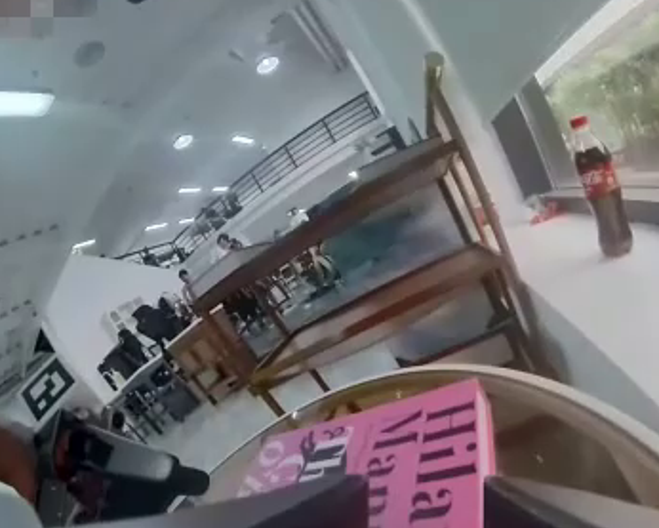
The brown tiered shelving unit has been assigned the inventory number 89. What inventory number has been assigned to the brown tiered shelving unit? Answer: The shelving unit has been assigned the inventory number 89.
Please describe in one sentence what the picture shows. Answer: The picture shows a tilted view of a bright indoor space with a pink book in the foreground, a brown tiered shelving unit, a bottle of cola on a white ledge by a window, and people and furniture in the background.
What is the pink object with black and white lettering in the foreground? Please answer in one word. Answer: Book
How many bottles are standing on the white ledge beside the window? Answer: There is one bottle standing on the white ledge.
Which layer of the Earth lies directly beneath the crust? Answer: The mantle lies directly beneath the Earth's crust.
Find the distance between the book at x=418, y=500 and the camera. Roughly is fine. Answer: About 0.11 m
